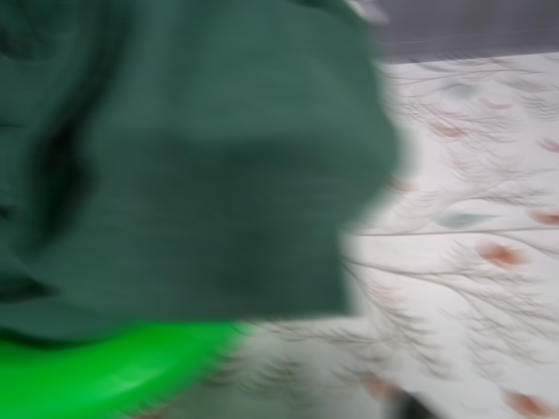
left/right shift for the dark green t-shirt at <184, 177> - left: 1.1 cm
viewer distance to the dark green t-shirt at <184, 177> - 6.1 cm
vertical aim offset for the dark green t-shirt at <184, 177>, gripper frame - up: 7.0 cm
